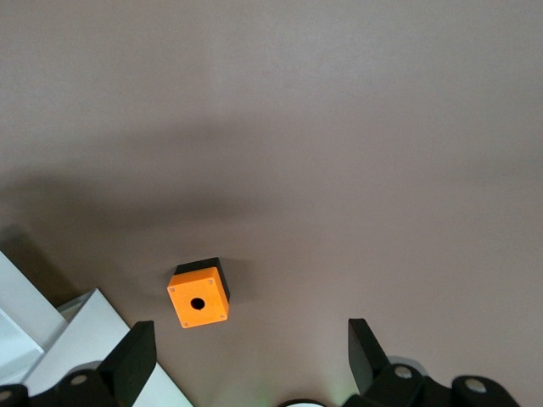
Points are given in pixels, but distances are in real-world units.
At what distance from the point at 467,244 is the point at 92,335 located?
0.61 metres

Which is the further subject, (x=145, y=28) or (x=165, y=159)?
(x=165, y=159)

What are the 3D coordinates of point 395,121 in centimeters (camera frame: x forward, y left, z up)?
(47.1, -17.6, 12.0)

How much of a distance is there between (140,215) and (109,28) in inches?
10.19

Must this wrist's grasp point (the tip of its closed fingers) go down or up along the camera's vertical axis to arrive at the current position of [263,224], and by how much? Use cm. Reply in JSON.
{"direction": "up", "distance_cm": 2.9}

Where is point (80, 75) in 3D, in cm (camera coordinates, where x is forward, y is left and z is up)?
(43.3, 25.8, 17.3)

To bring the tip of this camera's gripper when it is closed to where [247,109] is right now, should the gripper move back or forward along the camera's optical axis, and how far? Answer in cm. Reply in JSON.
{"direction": "forward", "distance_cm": 29.4}

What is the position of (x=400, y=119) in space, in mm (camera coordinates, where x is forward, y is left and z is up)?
(471, -182, 122)

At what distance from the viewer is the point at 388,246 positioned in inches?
21.27

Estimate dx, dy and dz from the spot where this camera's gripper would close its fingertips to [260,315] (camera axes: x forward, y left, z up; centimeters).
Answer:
(41.4, 1.3, -13.6)

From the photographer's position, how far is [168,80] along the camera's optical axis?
440 millimetres

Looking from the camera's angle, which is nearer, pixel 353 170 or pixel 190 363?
pixel 353 170

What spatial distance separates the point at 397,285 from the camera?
22.33 inches

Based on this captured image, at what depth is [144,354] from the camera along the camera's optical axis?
0.448 feet

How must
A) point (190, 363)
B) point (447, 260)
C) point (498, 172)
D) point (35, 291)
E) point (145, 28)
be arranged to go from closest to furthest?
1. point (145, 28)
2. point (35, 291)
3. point (498, 172)
4. point (447, 260)
5. point (190, 363)

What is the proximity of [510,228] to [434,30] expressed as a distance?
341mm

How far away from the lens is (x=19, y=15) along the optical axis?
1.339 feet

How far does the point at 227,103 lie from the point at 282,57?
95mm

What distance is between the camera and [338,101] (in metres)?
0.46

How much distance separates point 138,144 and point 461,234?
20.66 inches

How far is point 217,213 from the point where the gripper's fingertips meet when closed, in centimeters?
35.6

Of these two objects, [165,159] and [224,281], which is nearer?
[165,159]

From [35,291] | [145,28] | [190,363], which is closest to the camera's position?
[145,28]

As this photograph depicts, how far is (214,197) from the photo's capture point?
500mm

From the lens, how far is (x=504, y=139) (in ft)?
1.59

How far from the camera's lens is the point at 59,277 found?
1.752 ft

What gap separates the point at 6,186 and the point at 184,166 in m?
0.27
